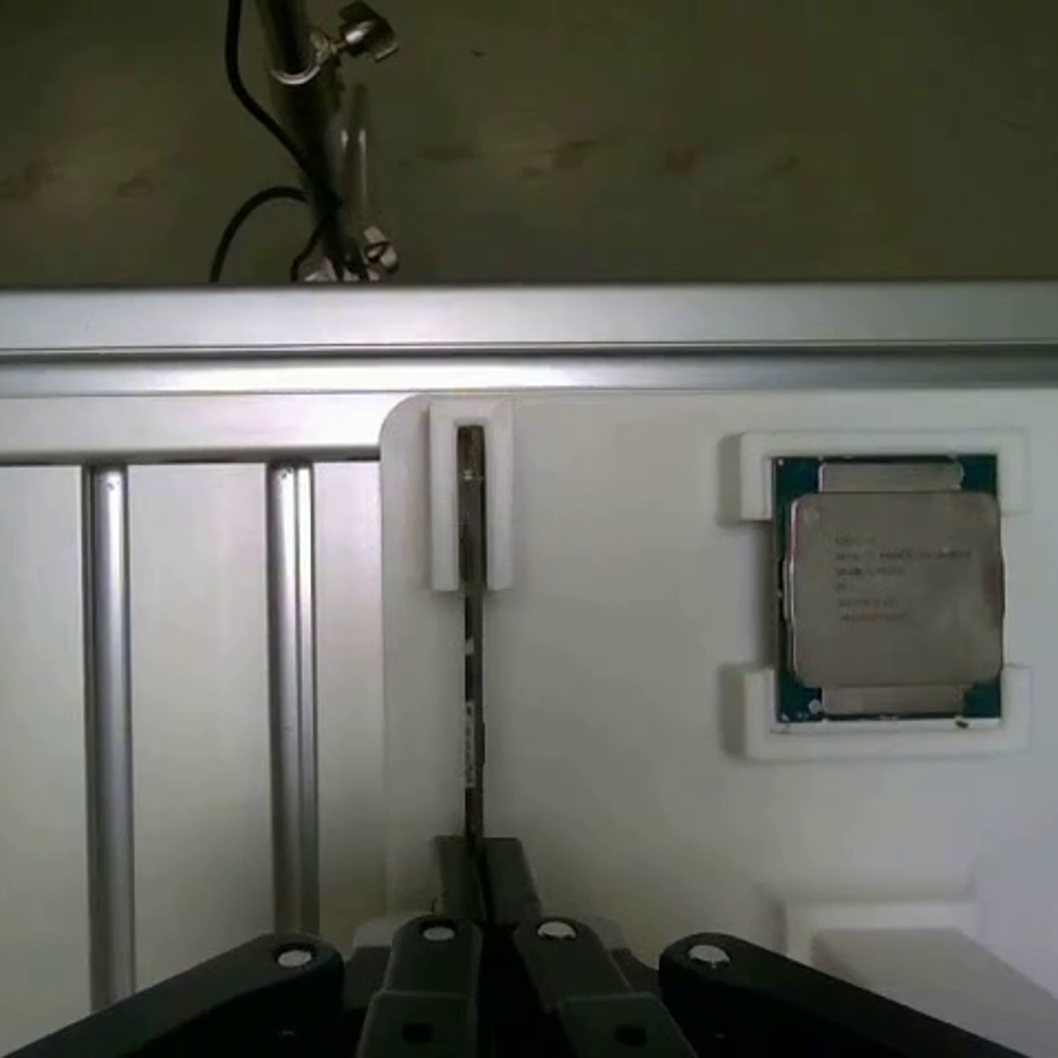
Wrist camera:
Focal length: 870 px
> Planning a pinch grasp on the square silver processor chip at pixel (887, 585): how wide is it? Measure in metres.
Approximately 0.04 m.
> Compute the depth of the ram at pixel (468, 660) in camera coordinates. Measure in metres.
Looks like 0.18 m.
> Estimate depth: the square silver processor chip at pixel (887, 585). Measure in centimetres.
That's 17 cm.
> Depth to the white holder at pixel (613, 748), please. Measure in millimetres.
178 mm from the camera.
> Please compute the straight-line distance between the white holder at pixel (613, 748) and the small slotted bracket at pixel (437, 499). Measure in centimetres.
roughly 7 cm
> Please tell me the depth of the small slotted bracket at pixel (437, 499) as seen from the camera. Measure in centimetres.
Looks like 16 cm.
